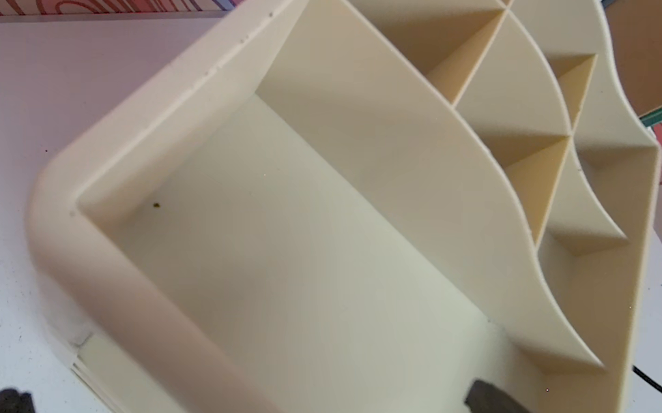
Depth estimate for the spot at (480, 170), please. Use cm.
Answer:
14.3cm
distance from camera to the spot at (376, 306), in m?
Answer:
0.158m
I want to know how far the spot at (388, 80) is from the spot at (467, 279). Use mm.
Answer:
75mm
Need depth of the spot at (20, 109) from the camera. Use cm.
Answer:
32.1cm
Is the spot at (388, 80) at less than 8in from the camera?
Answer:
Yes
